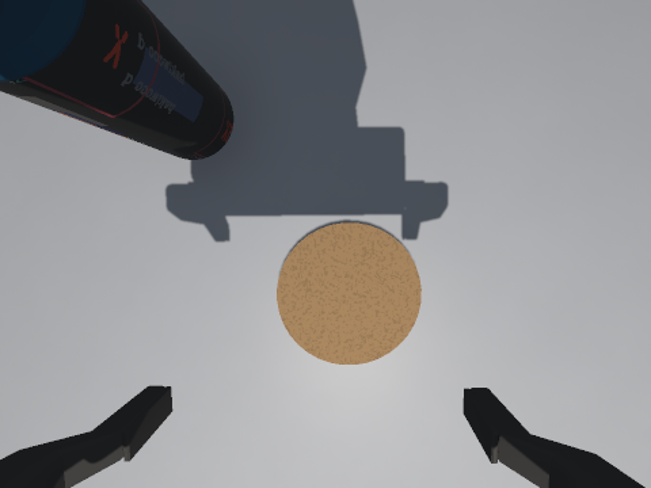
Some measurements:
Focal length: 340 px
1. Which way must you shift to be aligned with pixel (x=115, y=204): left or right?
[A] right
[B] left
B
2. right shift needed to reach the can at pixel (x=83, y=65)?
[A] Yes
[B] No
B
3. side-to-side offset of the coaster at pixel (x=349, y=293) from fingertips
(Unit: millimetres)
11 millimetres right
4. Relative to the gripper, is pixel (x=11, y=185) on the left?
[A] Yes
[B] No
A
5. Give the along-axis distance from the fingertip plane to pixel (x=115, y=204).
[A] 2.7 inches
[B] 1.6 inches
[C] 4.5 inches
C
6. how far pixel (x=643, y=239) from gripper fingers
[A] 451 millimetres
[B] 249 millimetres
B
